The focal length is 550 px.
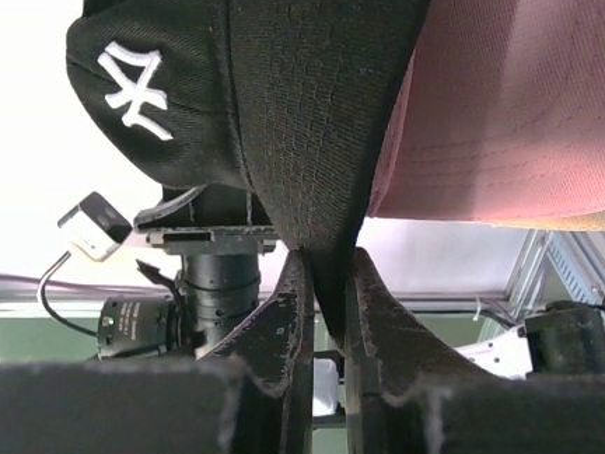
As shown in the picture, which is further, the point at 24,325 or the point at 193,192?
the point at 24,325

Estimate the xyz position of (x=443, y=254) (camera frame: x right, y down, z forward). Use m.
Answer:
(0.233, 0.045, 0.895)

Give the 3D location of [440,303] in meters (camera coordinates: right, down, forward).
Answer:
(0.238, 0.131, 0.938)

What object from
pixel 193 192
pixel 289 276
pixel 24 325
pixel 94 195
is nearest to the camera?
pixel 289 276

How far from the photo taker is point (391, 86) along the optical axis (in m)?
0.118

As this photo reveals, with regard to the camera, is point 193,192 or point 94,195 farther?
point 94,195

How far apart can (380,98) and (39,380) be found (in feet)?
0.318

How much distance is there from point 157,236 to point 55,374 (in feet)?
1.168

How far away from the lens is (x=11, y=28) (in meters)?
0.635

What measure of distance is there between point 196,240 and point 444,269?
61.8 centimetres

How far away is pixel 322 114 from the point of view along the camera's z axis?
12.7 cm

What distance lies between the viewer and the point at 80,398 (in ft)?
0.114

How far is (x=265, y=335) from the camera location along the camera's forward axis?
88 mm

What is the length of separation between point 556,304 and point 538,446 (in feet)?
1.911

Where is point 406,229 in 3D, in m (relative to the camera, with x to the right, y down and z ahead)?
(0.166, 0.003, 0.861)

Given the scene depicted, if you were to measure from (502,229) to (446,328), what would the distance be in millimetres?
215

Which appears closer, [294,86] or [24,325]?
[294,86]

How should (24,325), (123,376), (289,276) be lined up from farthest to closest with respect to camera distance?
(24,325) > (289,276) > (123,376)

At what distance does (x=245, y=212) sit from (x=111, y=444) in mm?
351

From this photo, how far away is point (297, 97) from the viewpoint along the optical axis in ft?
0.429

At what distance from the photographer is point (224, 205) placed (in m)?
0.380

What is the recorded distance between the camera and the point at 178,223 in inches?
15.00

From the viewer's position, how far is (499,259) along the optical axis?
2.972 feet
